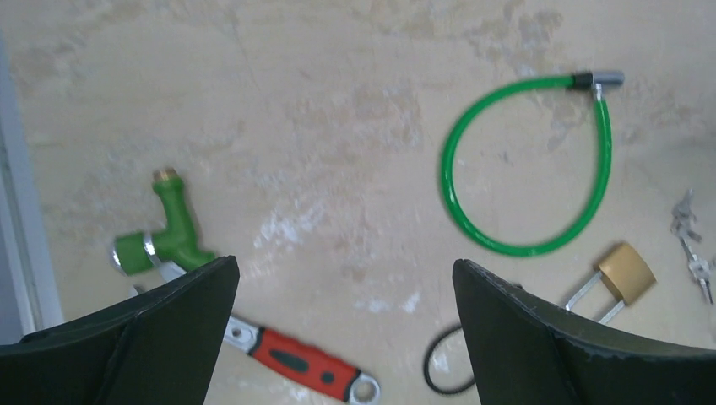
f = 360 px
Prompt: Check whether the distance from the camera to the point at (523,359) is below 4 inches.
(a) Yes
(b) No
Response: (a)

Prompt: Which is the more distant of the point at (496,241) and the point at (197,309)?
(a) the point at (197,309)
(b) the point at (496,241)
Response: (b)

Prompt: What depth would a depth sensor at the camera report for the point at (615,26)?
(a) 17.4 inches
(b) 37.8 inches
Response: (a)

